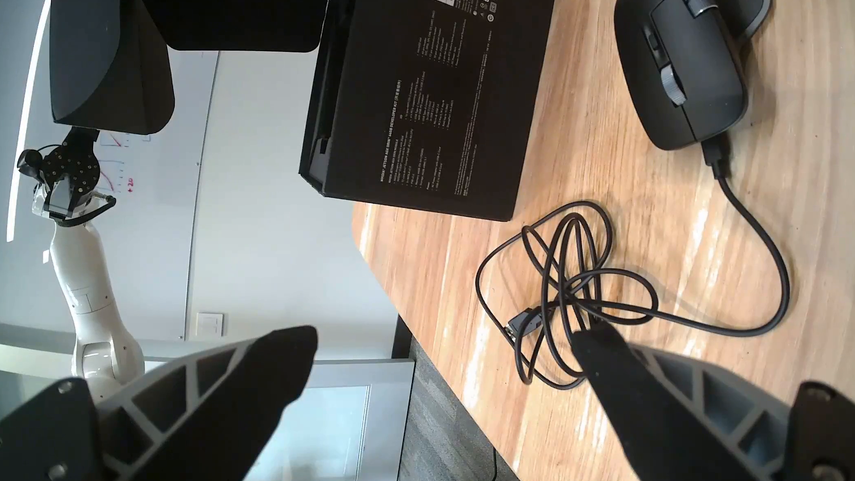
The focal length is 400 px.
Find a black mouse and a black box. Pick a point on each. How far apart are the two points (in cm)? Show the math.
Black mouse: at (692, 2), depth ≈ 15.6 cm
Black box: at (430, 61), depth ≈ 27.6 cm
Difference across the image ≈ 11.9 cm
Depth difference = 27.6 - 15.6 = 12.0 cm
Distance = √(difference across the image² + depth difference²) = √(11.9² + 12.0²) = 16.9 cm
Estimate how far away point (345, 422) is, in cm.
223.3
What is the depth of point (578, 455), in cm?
23.5
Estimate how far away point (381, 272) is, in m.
0.633
